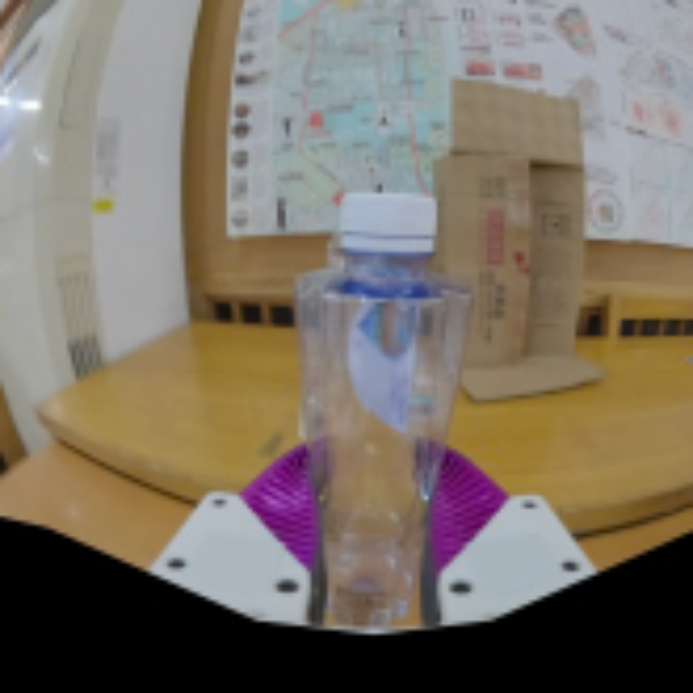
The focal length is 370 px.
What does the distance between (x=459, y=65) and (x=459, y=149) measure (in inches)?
12.21

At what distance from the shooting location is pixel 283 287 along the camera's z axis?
765mm

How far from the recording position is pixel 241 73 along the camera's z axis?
614 mm

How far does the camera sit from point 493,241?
436 millimetres

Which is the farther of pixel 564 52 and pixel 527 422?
pixel 564 52

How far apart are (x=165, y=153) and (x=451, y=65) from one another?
23.48 inches

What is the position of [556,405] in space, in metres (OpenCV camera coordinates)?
(0.247, 0.077, 0.383)

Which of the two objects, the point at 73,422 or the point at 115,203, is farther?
the point at 115,203

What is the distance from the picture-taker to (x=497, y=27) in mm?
469

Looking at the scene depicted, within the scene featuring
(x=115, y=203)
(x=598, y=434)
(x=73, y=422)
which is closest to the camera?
(x=598, y=434)

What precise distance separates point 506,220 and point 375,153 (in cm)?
32.2

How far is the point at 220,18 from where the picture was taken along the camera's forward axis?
57.7 centimetres

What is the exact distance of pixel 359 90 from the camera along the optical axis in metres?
0.585

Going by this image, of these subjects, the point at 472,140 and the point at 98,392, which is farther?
the point at 98,392

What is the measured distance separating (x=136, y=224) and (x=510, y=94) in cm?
65.8

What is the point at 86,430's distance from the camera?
33.8 centimetres

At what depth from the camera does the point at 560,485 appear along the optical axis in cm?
25.6

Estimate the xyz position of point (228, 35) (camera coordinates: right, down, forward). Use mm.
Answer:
(-300, -707, 589)

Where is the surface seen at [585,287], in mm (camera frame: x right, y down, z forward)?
(479, -106, 619)

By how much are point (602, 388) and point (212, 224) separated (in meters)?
0.803

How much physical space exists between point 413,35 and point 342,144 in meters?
0.282

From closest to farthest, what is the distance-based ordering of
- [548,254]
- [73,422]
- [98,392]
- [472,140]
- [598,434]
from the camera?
[598,434]
[73,422]
[472,140]
[98,392]
[548,254]

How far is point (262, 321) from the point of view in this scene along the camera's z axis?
2.697 feet
